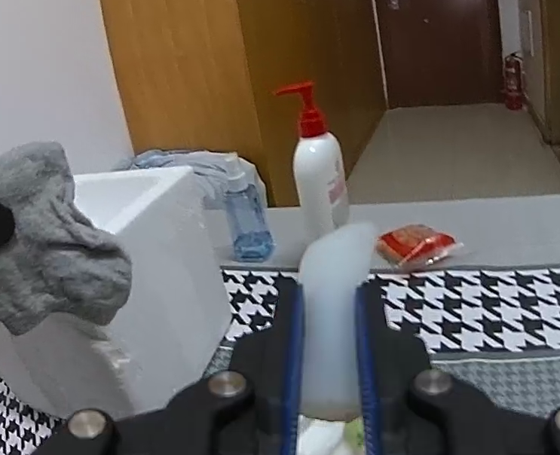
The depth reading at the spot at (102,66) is 63.4 in.
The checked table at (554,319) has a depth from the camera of 13.6 in.
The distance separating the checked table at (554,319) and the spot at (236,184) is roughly 14.1 in.
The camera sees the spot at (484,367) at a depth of 12.7 in.
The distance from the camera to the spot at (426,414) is 3.0 in.
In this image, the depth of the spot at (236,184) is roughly 20.5 in.
